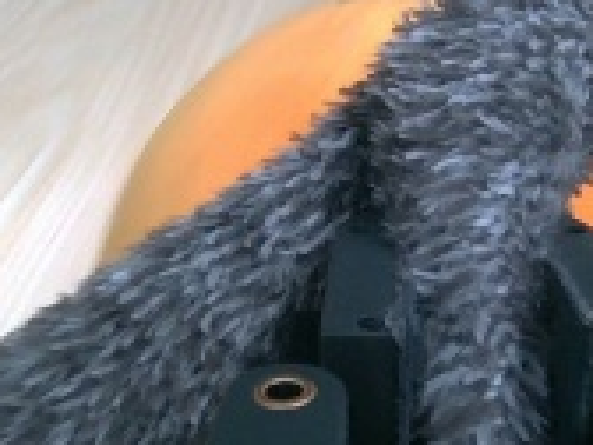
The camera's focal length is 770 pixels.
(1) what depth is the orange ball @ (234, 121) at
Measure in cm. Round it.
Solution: Roughly 14 cm.
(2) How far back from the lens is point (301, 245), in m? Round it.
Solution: About 0.09 m from the camera.
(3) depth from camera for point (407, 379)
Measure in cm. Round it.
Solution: Its depth is about 8 cm.
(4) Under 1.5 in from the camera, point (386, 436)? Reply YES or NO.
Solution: NO
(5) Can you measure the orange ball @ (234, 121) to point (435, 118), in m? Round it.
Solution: approx 0.06 m
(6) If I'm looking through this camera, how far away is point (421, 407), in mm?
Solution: Maybe 80 mm.
